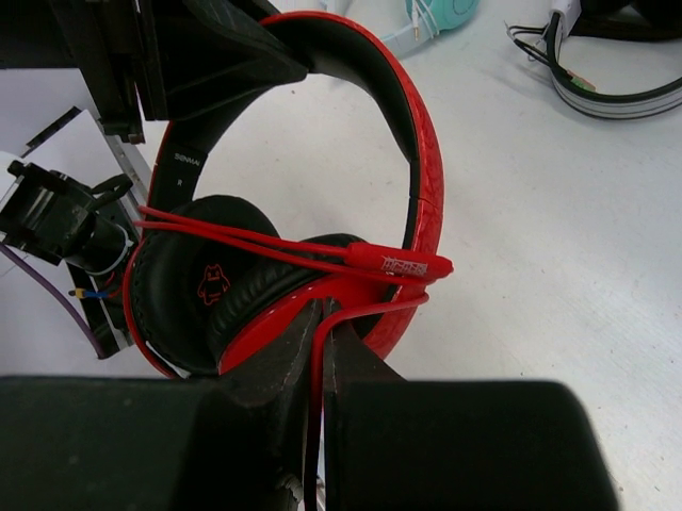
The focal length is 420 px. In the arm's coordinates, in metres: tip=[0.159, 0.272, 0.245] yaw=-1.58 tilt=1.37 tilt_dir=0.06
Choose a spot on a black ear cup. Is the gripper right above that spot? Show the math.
Black ear cup: pixel (183, 272)
Where the gripper would land: (414, 403)
Gap right in the image ≈ -0.081 m
Gap up in the image ≈ 0.035 m
Image right, in the arm's axes = (cos(yaw), sin(yaw)) = (cos(-1.58), sin(-1.58)) = (-0.009, -1.000)
Image up, in the arm's axes = (-sin(yaw), cos(yaw)) = (1.000, -0.009)
Move = gap right · image right + gap up · image up = -0.081 · (-0.009, -1.000) + 0.035 · (1.000, -0.009) = (0.036, 0.081) m
New position = tip + move = (0.159, 0.272) + (0.036, 0.081) = (0.195, 0.353) m
Distance to move = √(0.036² + 0.081²) = 0.089 m
Lined up (within 0.02 m)? 0.089 ≥ 0.02, so no
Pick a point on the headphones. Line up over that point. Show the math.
Headphones: pixel (207, 300)
Where the gripper would land: (414, 403)
Gap right in the image ≈ -0.076 m
Gap up in the image ≈ 0.025 m
Image right, in the arm's axes = (cos(yaw), sin(yaw)) = (cos(-1.58), sin(-1.58)) = (-0.009, -1.000)
Image up, in the arm's axes = (-sin(yaw), cos(yaw)) = (1.000, -0.009)
Move = gap right · image right + gap up · image up = -0.076 · (-0.009, -1.000) + 0.025 · (1.000, -0.009) = (0.026, 0.076) m
New position = tip + move = (0.159, 0.272) + (0.026, 0.076) = (0.185, 0.348) m
Distance to move = √(0.026² + 0.076²) = 0.080 m
Already lined up (within 0.02 m)? 0.080 ≥ 0.02, so no
